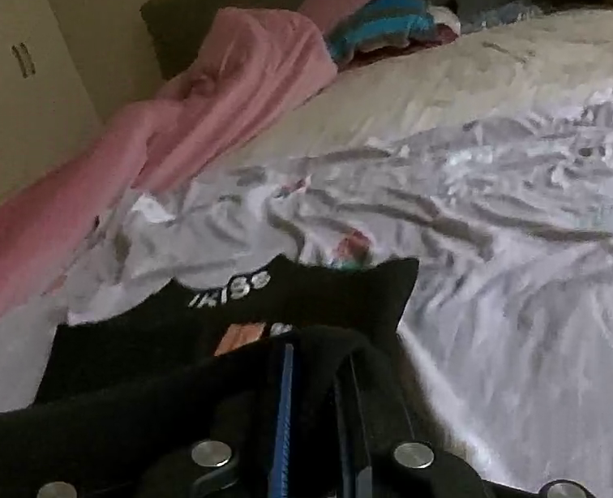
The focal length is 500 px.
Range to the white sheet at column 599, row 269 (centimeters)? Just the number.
34.3
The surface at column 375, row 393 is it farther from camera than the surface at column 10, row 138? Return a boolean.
False
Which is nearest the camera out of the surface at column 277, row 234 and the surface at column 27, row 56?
surface at column 277, row 234
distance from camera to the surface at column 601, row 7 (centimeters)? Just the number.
133.7
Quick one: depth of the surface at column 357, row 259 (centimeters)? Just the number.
50.3
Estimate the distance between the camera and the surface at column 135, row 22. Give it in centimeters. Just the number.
245.9
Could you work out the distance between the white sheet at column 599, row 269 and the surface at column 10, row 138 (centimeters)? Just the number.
275.9
